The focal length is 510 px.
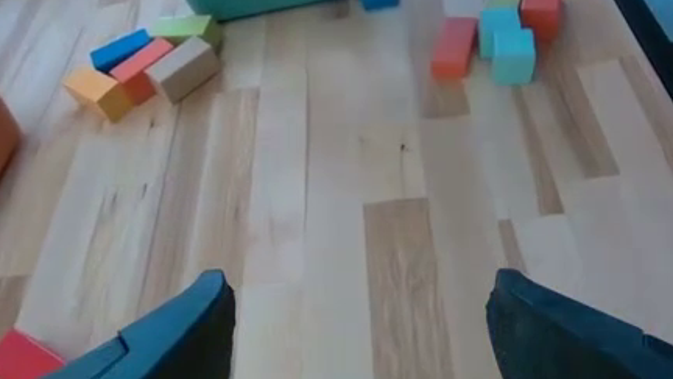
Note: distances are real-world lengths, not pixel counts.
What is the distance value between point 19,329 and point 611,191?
17.12 inches

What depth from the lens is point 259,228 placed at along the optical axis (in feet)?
1.240

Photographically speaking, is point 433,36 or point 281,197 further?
point 433,36

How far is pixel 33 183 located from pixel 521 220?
1.363 ft

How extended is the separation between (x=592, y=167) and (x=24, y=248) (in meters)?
0.447

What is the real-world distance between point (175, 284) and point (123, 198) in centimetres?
10.5

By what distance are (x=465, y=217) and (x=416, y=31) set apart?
212 millimetres

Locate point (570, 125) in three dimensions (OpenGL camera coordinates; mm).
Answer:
(177, 48, -391)

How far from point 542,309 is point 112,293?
1.140 ft

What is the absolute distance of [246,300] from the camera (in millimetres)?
344

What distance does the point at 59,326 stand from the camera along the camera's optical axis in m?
0.353

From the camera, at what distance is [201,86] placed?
48.9 cm

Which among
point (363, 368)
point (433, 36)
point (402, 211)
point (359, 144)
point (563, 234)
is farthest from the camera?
point (433, 36)

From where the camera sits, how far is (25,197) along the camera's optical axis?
0.438m

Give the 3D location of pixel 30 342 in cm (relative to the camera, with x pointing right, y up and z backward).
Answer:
(-20.3, -10.1, -31.9)

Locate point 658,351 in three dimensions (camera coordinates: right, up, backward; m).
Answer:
(0.044, -0.022, -0.070)

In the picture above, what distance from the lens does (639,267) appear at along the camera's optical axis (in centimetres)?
31.7

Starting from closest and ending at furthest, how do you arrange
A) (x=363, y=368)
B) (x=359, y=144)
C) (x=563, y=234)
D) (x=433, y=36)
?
(x=363, y=368)
(x=563, y=234)
(x=359, y=144)
(x=433, y=36)

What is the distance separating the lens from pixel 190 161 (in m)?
0.431

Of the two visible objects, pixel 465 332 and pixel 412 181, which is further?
pixel 412 181

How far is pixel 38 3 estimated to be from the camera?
0.644 meters

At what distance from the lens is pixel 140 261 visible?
377 millimetres

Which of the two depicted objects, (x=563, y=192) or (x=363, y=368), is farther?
(x=563, y=192)
